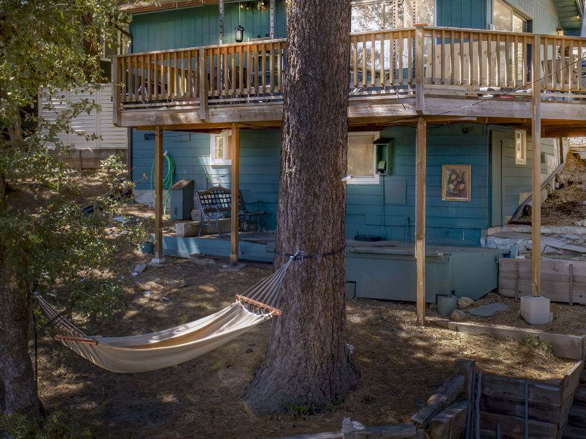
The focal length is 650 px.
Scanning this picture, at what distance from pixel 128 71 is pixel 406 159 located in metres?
5.35

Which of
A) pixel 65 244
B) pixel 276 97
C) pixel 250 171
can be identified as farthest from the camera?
pixel 250 171

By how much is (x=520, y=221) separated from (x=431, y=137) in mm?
2386

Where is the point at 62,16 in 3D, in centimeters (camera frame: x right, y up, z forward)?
(-247, 221, 730)

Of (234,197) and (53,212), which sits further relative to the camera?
(234,197)

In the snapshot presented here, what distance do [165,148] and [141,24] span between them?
9.52 ft

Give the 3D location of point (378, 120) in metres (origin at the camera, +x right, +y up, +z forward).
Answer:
(1.37, 1.57, 10.21)

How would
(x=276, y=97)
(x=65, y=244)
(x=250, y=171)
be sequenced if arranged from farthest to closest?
1. (x=250, y=171)
2. (x=276, y=97)
3. (x=65, y=244)

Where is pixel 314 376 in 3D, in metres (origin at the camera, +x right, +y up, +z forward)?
(0.25, -1.65, 6.96)

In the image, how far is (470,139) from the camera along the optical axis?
447 inches

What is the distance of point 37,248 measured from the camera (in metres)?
6.32

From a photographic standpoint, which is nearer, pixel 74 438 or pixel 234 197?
pixel 74 438

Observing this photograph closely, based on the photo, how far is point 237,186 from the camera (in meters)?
11.7

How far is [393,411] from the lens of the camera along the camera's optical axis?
268 inches

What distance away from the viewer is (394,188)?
479 inches

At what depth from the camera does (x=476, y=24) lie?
1123cm

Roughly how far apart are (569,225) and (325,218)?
21.8 feet

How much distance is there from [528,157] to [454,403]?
7.60 m

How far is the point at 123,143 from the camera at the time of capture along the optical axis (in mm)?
19701

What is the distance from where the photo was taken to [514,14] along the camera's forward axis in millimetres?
12492

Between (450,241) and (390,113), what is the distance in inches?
133

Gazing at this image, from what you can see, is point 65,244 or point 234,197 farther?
point 234,197

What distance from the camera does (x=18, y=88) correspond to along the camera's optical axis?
6.85 metres
